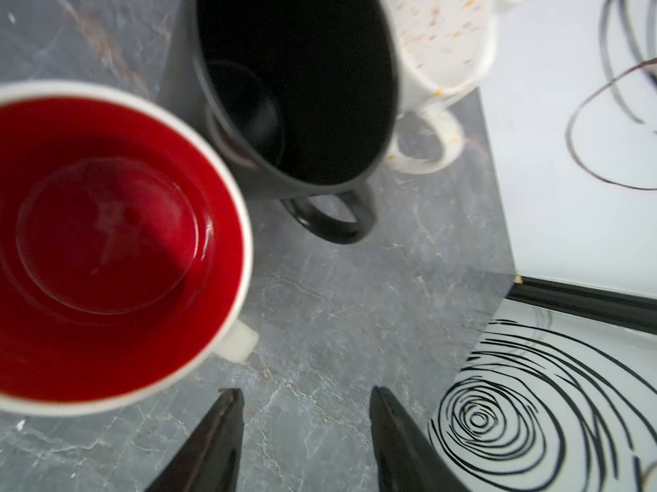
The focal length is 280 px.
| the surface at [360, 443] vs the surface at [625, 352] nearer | the surface at [360, 443] |
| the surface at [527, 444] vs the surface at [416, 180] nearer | the surface at [416, 180] |
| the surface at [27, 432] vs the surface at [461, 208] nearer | the surface at [27, 432] |
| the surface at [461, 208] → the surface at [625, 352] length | 10.6 inches |
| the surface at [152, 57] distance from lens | 5.4 inches |
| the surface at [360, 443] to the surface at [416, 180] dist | 9.5 inches |
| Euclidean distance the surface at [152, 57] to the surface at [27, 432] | 7.3 inches |
